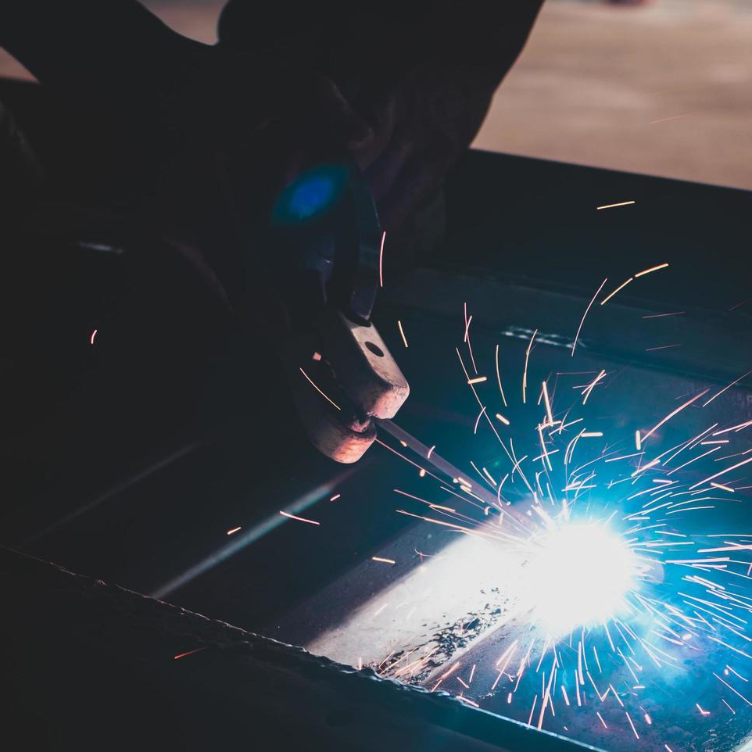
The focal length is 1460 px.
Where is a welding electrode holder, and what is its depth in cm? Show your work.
Location: (333, 309)
Edges: (320, 166), (349, 460)
Span in pixels = √((349 - 320)² + (460 - 166)²) = 295 px
Actual span ≈ 12.0 cm
Depth = focal length × actual span / span in pixels = 1460 × 12.0 / 295 = 59.4 cm
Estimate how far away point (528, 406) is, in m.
0.79
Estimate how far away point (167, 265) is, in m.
0.60
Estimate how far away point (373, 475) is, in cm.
74.4
